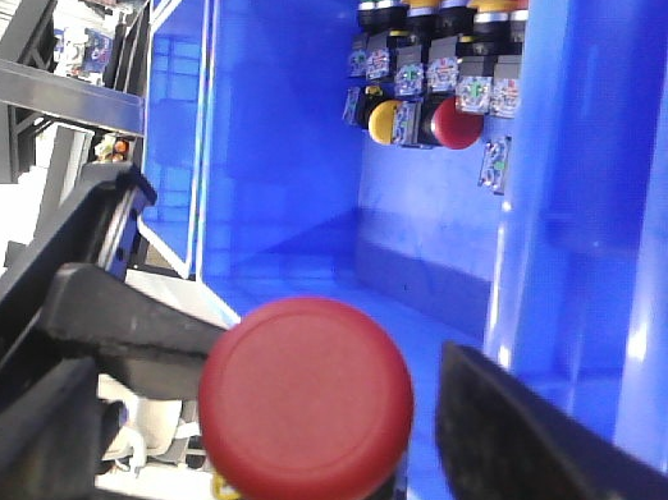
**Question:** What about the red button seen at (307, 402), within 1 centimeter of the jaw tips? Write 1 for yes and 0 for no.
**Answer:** 0

